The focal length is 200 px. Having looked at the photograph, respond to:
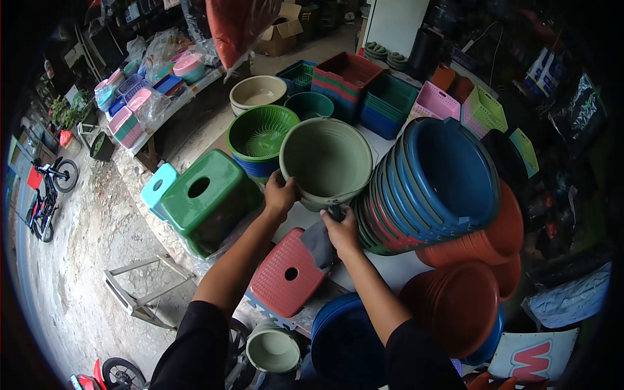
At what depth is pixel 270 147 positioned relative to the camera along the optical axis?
0.891 metres

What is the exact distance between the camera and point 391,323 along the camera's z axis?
301 mm

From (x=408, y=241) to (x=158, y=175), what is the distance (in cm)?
108.4

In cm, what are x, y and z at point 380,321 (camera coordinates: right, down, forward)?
(13.0, 24.0, 31.7)

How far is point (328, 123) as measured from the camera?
0.551 meters

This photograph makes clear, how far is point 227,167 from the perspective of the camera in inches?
18.52

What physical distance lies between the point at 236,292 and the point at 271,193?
227 mm

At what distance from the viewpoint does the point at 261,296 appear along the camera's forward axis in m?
0.536

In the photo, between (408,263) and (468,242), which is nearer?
(468,242)

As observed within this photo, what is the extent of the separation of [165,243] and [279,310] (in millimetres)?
1323

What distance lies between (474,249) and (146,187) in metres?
1.366

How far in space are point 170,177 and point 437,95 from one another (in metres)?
1.555

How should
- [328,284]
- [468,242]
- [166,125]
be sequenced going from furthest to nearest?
[166,125] > [328,284] > [468,242]

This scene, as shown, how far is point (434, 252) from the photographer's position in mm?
655

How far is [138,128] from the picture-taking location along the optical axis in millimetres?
1130

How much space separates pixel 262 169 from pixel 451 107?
1.190 m

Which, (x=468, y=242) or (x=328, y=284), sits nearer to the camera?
(x=468, y=242)

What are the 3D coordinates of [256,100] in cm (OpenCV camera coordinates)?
(-34.5, -58.2, 107.7)

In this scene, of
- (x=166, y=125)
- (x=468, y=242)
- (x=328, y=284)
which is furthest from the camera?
(x=166, y=125)

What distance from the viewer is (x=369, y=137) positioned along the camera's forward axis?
3.984ft

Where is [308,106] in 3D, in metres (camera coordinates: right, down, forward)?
(-0.026, -0.523, 1.072)

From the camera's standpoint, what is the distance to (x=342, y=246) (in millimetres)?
395
